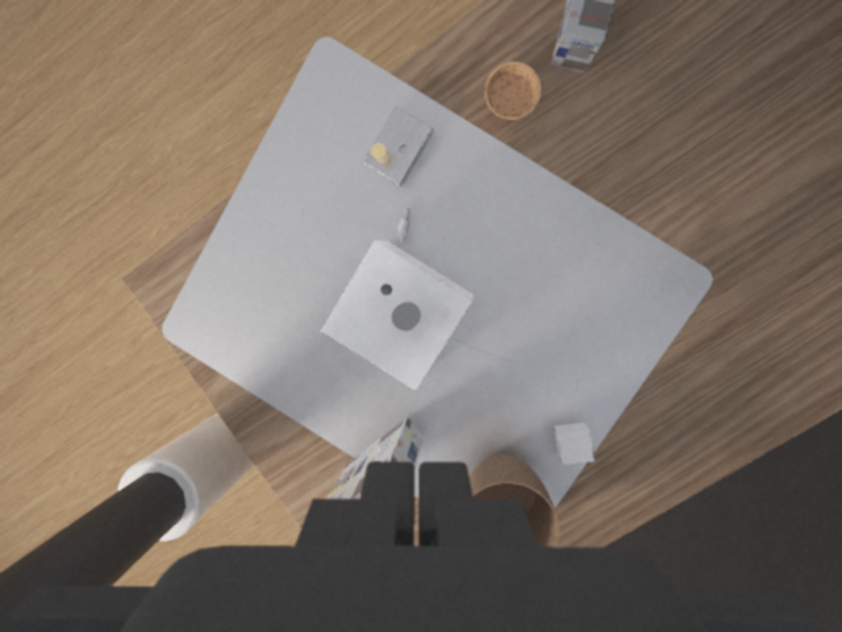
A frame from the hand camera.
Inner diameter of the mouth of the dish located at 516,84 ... 4.6 centimetres
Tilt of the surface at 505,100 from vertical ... 90°
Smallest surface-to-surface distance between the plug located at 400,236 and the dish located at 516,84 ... 11.7 centimetres
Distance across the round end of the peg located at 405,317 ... 2.3 centimetres
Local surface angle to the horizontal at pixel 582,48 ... 90°
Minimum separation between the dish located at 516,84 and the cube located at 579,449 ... 29.6 centimetres
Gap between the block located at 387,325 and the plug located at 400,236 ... 0.5 centimetres
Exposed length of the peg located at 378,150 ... 2.5 centimetres
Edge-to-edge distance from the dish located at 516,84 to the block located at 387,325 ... 15.2 centimetres
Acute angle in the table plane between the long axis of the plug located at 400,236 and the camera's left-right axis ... 76°
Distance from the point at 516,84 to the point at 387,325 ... 25.6 centimetres
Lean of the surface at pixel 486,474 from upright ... 3°
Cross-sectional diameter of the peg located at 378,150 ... 1.3 centimetres
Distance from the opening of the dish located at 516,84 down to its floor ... 1.4 centimetres
